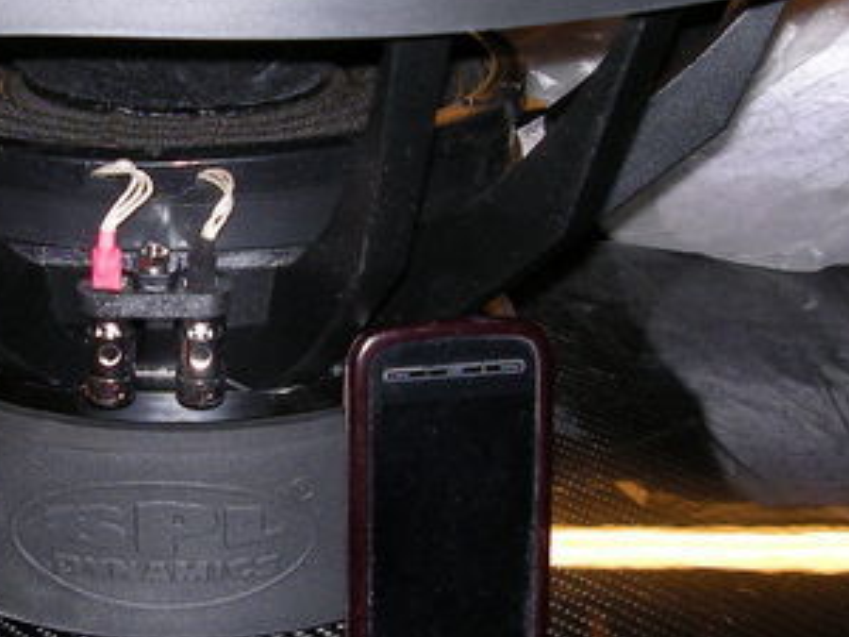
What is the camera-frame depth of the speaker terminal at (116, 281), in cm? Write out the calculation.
Opposite edges: (126, 158), (114, 405)
True size parallel to the image plane ≈ 6.5 cm
Size in pixels = √((126 - 114)² + (405 - 158)²) = 247 px
Focal length ≈ 1990 px
Depth = focal length · true size / size in pixels = 1990 · 6.5 / 247 = 52.4 cm
